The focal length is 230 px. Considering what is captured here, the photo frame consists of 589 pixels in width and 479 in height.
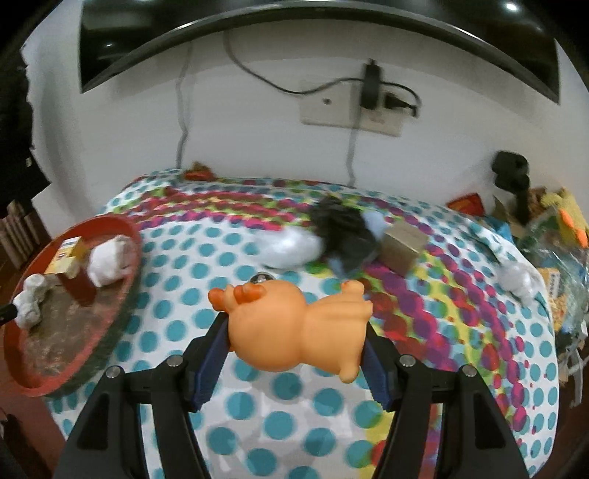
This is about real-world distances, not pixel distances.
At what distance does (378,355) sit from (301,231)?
0.582ft

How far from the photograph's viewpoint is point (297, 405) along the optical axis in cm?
14.7

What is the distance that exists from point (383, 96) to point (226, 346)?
1.256 ft

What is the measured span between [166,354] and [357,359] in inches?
6.86

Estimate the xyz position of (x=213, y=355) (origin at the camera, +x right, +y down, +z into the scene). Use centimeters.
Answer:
(-3.2, 4.2, 8.3)

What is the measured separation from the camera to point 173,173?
17.11 inches

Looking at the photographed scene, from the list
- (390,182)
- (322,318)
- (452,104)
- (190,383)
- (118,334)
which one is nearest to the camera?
(190,383)

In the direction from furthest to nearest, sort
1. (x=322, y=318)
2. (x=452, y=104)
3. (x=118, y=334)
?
(x=452, y=104) → (x=118, y=334) → (x=322, y=318)

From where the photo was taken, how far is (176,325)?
0.198 m

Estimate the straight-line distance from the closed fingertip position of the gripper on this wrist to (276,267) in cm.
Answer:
12.1

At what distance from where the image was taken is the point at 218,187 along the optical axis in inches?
16.29

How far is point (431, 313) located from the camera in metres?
0.202

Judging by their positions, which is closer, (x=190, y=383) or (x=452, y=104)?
(x=190, y=383)

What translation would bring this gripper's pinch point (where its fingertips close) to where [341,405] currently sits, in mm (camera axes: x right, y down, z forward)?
(38, 81, 16)

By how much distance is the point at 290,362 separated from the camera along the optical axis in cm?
9.8

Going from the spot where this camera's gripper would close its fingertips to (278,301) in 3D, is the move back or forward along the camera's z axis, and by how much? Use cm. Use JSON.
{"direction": "back", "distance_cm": 3.0}

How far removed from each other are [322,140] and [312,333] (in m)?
0.358

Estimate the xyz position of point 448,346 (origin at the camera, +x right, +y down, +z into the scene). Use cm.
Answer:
(15.6, 9.2, 17.1)

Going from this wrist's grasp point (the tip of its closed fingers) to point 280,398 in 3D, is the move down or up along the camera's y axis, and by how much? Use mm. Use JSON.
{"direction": "down", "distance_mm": 76}

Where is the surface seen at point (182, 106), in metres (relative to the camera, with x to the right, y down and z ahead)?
(-0.225, -0.307, 0.356)

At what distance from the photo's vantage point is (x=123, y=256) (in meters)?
0.215

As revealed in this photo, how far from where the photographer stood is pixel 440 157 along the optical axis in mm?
314

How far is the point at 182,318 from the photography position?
0.671 ft

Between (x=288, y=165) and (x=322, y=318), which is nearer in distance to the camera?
(x=322, y=318)

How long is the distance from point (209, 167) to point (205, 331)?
1.240ft

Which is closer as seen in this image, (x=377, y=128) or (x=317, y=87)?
(x=317, y=87)

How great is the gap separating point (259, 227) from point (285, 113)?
212mm
